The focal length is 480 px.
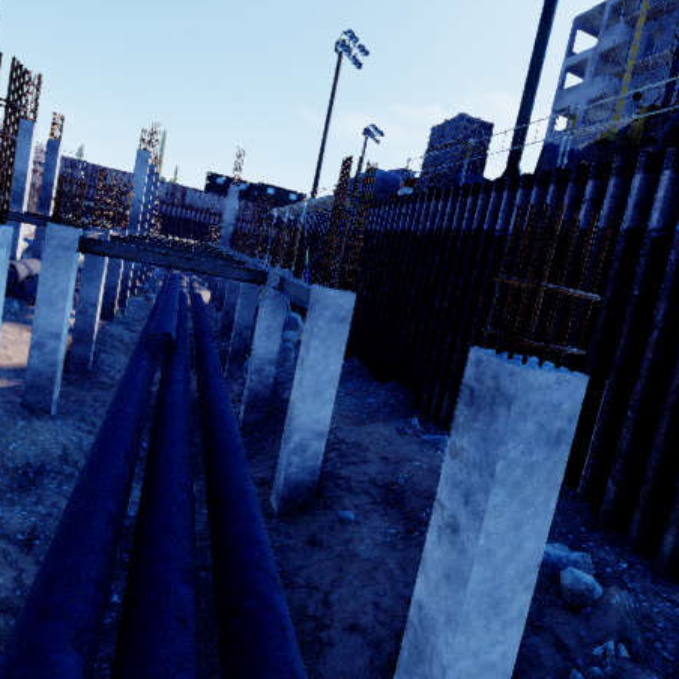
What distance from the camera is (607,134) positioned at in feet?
40.3

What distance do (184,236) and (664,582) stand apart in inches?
2116

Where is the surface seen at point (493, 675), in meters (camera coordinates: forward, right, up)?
(3.64, 1.16, -2.49)

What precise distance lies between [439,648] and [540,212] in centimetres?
860

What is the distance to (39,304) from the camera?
439 inches

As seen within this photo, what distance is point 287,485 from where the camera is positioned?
836cm

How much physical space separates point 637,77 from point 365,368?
36088 millimetres

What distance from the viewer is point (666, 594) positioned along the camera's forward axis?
5916 mm

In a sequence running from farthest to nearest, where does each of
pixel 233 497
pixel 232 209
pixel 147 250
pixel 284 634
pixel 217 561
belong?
pixel 232 209 > pixel 147 250 > pixel 233 497 > pixel 217 561 > pixel 284 634

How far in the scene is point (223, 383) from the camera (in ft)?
37.7

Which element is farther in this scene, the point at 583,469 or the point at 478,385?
the point at 583,469

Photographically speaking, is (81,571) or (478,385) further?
(81,571)

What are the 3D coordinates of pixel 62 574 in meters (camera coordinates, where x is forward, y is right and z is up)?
(4.58, -2.48, -2.11)

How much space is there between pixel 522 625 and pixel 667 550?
418cm

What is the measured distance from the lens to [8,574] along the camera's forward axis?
22.8ft

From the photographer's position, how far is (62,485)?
969 cm

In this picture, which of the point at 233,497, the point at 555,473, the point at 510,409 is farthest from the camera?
the point at 233,497

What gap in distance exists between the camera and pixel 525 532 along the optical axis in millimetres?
3452

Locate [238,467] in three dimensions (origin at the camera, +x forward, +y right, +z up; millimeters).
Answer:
(7292, -1474, -1879)

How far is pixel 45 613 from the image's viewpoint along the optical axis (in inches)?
163

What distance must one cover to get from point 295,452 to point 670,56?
4033 cm

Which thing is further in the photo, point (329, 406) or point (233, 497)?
point (329, 406)

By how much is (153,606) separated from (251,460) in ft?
23.8
